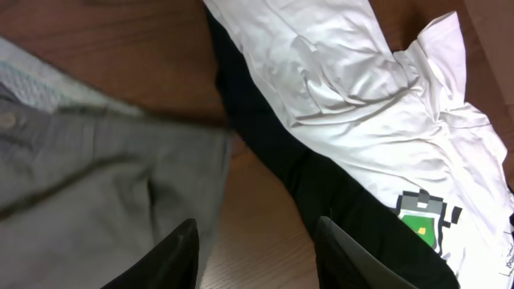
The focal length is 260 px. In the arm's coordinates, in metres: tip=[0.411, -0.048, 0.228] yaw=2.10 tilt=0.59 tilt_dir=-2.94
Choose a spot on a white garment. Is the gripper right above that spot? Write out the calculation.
White garment: pixel (361, 96)
Where the gripper would land: (215, 195)
Gap right in the picture ≈ 0.185 m
Gap up in the picture ≈ 0.128 m
Picture right, in the arm's axes = (cos(yaw), sin(yaw)) = (cos(2.10), sin(2.10)) = (-0.505, 0.863)
Picture up, in the arm's axes = (-sin(yaw), cos(yaw)) = (-0.863, -0.505)
Move = gap right × picture right + gap up × picture up = 0.185 × (-0.505, 0.863) + 0.128 × (-0.863, -0.505) = (-0.204, 0.095) m
Target = tip + move = (0.411, -0.048) + (-0.204, 0.095) = (0.207, 0.047) m
Distance to move = √((-0.204)² + 0.095²) = 0.225 m
Lined up (within 0.02 m)? 0.225 ≥ 0.02, so no
